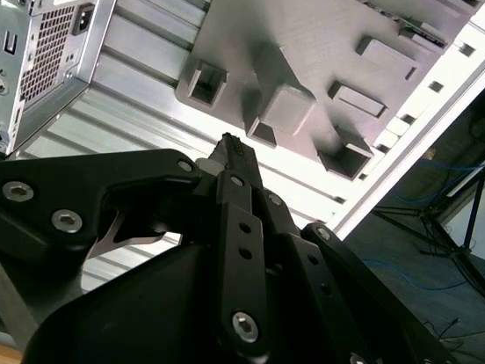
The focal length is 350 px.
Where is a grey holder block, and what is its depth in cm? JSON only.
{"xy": [348, 161], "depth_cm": 37.2}
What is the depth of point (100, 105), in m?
0.376
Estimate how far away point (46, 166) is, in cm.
8.8
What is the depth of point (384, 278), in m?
1.660
